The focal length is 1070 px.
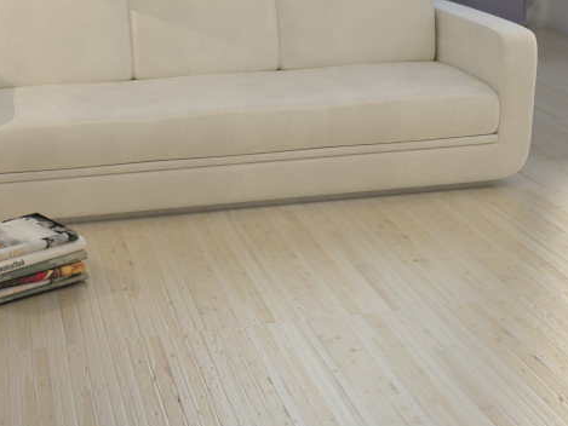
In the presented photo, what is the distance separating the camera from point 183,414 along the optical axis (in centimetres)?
242

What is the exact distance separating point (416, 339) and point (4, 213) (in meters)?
1.52

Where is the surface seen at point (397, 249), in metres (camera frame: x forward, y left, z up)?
(3.41, -0.36, -0.12)

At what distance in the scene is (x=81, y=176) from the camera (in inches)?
141

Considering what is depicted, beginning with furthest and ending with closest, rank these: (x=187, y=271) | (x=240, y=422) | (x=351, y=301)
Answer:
(x=187, y=271)
(x=351, y=301)
(x=240, y=422)

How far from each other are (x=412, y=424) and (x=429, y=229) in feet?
4.22

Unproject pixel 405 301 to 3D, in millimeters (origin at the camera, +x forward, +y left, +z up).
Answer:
(3028, -337, -250)

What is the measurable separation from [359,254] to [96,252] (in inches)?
32.8

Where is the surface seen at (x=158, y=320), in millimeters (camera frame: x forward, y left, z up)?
(2908, 344, -293)

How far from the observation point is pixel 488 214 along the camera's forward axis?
3.73m

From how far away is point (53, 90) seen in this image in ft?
12.7

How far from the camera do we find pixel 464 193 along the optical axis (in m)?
3.96

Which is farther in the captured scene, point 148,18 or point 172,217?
point 148,18

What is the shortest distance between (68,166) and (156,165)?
30cm

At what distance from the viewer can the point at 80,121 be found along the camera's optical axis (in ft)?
11.6

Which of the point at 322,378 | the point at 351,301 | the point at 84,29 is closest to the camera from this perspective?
the point at 322,378

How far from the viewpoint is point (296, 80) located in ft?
13.2

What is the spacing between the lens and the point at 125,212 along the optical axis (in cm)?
367

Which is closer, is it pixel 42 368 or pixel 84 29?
pixel 42 368

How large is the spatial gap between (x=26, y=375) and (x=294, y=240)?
1164 mm

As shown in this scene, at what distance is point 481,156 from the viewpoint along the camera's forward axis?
3.94m

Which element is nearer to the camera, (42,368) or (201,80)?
(42,368)

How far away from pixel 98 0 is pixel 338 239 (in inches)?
52.7
